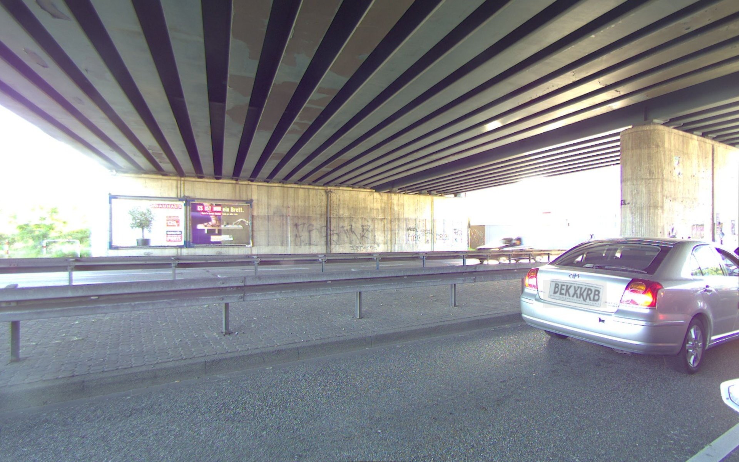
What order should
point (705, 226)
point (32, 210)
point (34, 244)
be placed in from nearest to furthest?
point (705, 226) < point (34, 244) < point (32, 210)

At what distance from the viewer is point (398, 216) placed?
101ft

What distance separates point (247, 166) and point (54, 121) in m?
8.95

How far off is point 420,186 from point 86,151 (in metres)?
23.1

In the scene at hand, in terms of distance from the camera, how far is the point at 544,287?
15.5 ft

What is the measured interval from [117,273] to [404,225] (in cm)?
2115

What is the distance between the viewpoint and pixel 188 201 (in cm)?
2290

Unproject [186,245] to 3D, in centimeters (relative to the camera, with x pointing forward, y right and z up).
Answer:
(2296, -1123, -65)

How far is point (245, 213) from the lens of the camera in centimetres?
2461

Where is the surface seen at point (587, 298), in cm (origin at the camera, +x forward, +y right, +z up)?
(428, 243, -71)

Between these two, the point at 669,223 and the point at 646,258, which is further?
the point at 669,223

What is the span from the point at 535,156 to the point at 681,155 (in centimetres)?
713

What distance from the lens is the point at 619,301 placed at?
13.3 ft

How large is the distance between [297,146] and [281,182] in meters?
9.64

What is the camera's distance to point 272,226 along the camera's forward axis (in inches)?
1007

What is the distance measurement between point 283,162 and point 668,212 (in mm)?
16966

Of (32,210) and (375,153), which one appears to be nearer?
(375,153)

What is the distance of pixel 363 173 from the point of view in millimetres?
24448

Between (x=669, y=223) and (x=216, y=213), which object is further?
(x=216, y=213)

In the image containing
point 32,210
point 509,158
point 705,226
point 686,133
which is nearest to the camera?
point 686,133

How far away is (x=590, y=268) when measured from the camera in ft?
14.4

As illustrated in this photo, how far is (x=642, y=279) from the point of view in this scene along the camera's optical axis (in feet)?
13.1

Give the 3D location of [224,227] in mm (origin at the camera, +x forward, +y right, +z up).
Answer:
(23933, -9367, 385)
